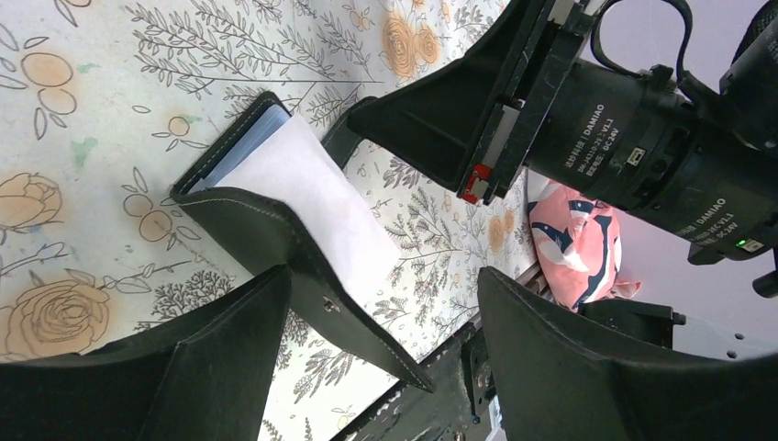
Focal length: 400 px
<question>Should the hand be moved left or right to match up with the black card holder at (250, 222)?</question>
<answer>left</answer>
